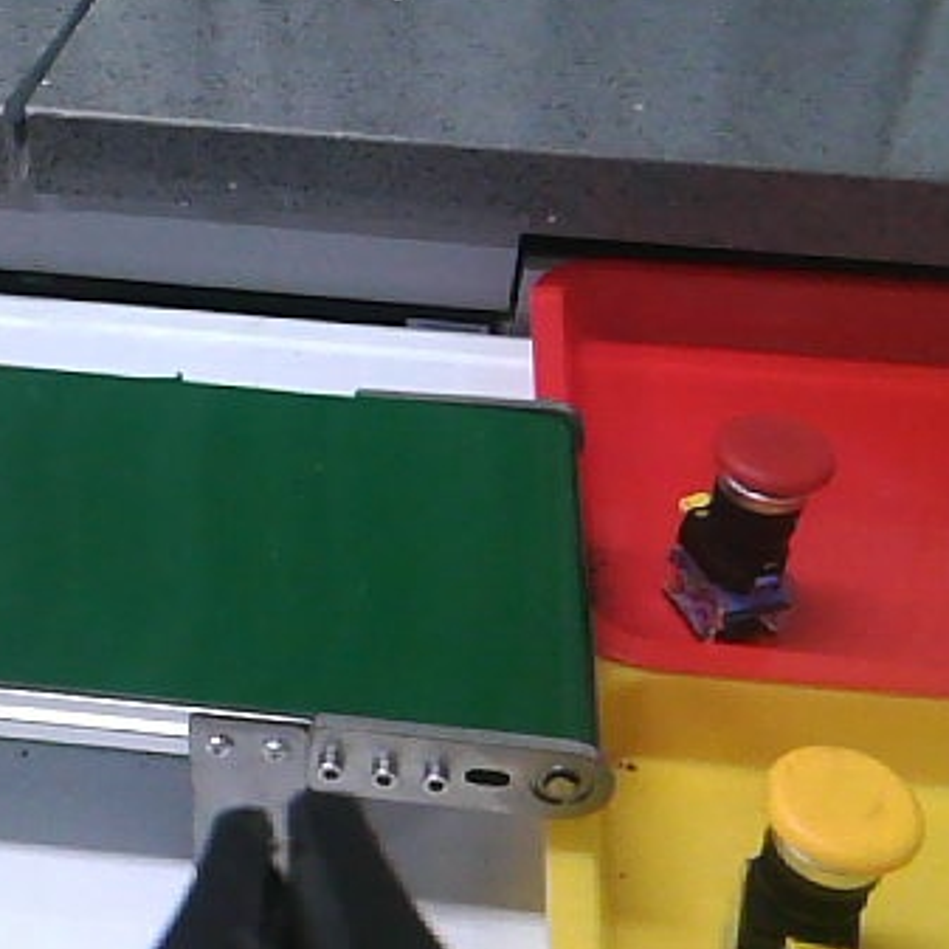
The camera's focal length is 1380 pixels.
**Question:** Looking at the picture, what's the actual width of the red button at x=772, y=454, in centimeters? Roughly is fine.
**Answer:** The red button at x=772, y=454 measures 4 cm across.

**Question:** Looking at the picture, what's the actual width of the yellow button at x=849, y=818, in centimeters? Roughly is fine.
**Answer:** The yellow button at x=849, y=818 measures 4 cm across.

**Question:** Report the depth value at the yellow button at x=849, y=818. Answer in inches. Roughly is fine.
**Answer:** The distance between the lens and the yellow button at x=849, y=818 is 13 in.

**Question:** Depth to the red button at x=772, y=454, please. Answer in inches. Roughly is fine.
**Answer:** The red button at x=772, y=454 is at a depth of 18 in.

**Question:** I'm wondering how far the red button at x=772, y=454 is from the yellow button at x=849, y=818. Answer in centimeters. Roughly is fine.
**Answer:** Between the yellow button at x=849, y=818 and the red button at x=772, y=454, the distance is 14 cm.

